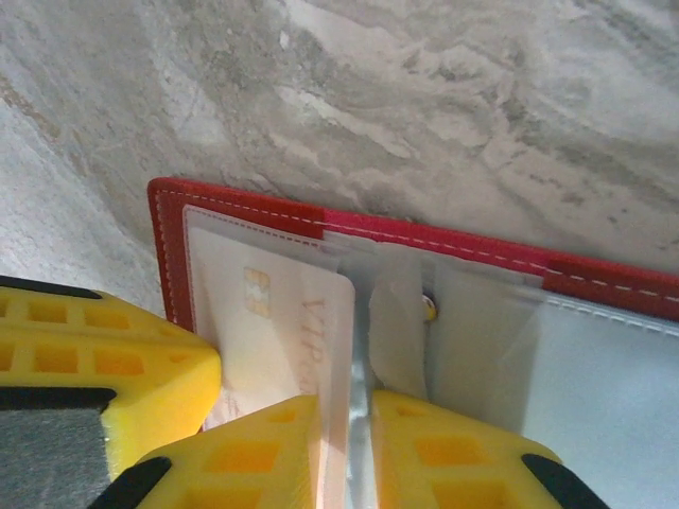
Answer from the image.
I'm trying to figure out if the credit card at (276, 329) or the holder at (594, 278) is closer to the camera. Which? I'd say the holder.
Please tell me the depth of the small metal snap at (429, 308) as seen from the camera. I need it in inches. Its depth is about 3.1in.
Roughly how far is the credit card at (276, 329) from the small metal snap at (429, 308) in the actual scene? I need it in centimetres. 4.0cm or so.
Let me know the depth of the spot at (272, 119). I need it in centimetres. Its depth is about 8.9cm.
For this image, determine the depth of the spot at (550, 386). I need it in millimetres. The depth is 70mm.
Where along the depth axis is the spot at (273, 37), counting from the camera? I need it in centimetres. About 8.3cm.
